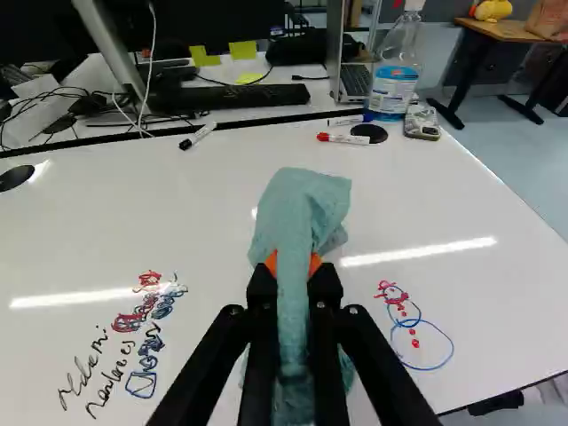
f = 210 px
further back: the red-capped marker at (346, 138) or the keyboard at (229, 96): the keyboard
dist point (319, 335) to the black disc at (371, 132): 52.5 cm
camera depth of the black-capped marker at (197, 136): 51.0 cm
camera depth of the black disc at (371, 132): 51.7 cm
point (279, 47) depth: 78.9 cm
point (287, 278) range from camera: 11.8 cm
